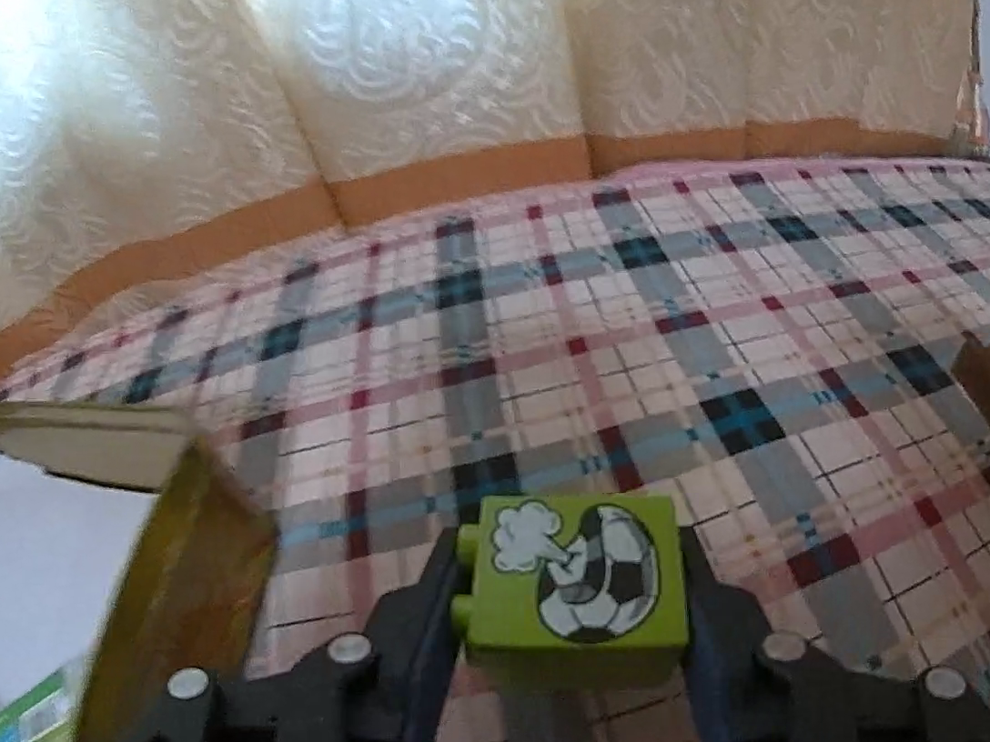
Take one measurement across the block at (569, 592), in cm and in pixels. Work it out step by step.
True span: about 3.8 cm
Endpoints: (469, 593), (683, 591)
Apparent span = sqrt((683 - 469)^2 + (593 - 591)^2) = 214 px
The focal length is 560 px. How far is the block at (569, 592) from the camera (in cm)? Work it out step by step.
Distance = focal length * true span / apparent span = 560 * 3.8 / 214 = 9.9 cm
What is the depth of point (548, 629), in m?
0.088
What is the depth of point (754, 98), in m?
0.288
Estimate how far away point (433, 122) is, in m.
0.259
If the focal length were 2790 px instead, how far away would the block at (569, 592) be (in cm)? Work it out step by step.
Distance = focal length * true span / apparent span = 2790 * 3.8 / 214 = 49.5 cm
